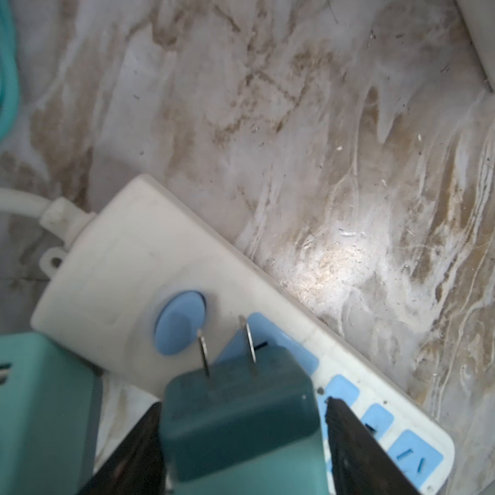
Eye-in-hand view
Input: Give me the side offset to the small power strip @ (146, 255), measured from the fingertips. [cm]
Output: Looks like 2.9 centimeters to the left.
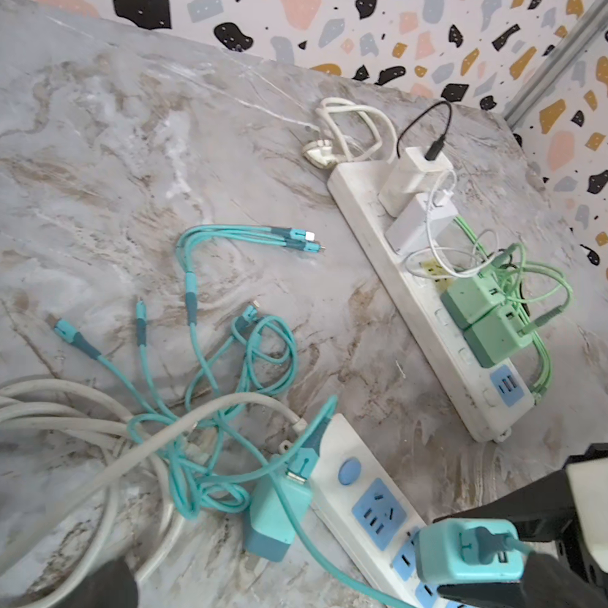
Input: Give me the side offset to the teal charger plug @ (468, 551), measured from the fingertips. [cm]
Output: Looks like 6.4 centimeters to the right.
